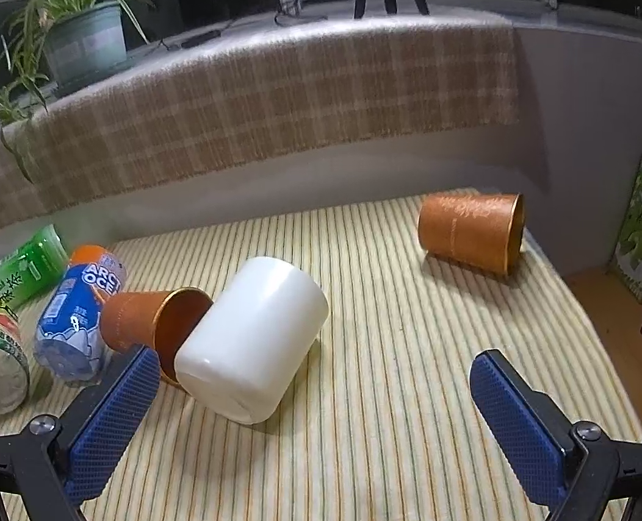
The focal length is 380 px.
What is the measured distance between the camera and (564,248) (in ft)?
1.83

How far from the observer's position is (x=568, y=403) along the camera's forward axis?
204 millimetres

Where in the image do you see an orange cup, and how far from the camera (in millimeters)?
(154,323), 230 millimeters

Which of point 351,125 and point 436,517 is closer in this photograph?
point 436,517

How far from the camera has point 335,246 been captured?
1.245ft

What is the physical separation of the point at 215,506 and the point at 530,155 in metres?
0.52

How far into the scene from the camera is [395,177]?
1.461ft

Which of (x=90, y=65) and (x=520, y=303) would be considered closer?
(x=520, y=303)

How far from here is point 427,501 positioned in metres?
0.18

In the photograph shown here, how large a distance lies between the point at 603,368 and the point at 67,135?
1.921ft

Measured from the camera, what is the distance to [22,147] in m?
0.36

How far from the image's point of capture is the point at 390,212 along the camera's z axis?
40.9 centimetres

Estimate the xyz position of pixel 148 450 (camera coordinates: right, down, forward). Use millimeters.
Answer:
(-122, 139, 225)

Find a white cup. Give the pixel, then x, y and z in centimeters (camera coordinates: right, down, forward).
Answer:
[256, 339], at (-3.8, 4.7, 21.6)

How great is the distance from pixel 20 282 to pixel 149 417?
27.1 centimetres

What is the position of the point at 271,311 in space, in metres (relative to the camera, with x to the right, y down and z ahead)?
(-0.030, 0.032, 0.230)

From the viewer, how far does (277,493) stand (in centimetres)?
19.8

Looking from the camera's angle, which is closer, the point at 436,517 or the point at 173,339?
the point at 436,517

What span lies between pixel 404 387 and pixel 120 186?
39.5 centimetres
